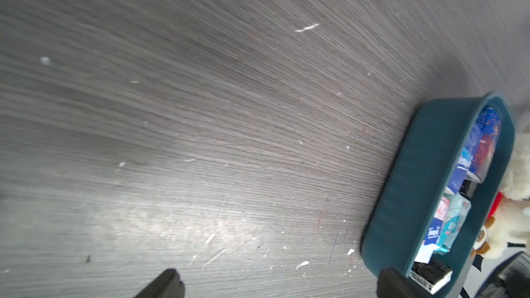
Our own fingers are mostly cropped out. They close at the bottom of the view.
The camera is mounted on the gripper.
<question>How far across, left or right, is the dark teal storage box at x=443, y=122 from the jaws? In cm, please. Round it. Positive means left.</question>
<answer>-18</answer>
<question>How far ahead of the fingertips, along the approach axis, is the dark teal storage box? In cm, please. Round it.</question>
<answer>16</answer>
